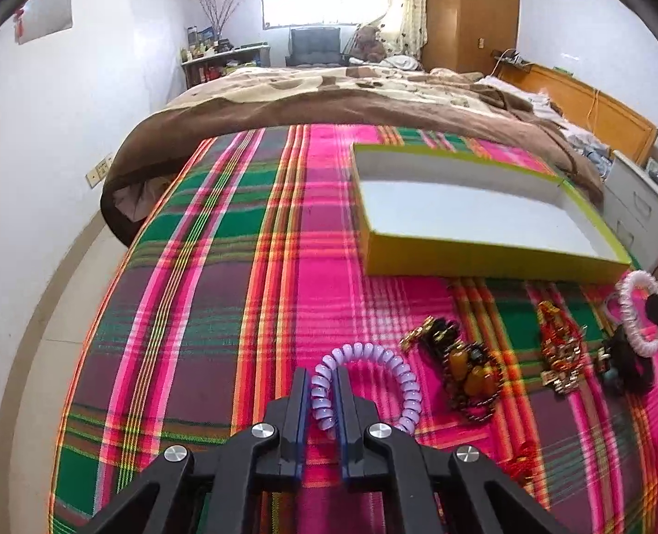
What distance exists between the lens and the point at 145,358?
0.134m

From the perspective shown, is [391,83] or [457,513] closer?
[457,513]

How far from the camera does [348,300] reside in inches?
6.53

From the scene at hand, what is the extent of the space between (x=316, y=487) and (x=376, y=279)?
0.125 metres

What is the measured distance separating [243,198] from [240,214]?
0.087 feet

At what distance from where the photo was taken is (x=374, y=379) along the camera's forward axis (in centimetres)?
13.2

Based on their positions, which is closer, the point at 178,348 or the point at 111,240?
the point at 178,348

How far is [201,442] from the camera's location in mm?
105

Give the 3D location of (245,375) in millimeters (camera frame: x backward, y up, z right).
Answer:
(-132, -54, -42)

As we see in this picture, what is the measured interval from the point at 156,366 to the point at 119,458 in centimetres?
5.9

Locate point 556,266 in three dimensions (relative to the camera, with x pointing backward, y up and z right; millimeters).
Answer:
(-165, 7, 173)

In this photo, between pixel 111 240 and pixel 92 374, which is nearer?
pixel 92 374

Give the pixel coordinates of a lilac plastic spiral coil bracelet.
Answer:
[365,381]

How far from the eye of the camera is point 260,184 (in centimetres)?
26.7

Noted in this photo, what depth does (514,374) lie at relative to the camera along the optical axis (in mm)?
129

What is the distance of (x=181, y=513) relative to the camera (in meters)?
0.038

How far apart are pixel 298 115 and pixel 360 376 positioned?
70.2 cm

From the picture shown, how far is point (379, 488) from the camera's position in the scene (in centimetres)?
5.7
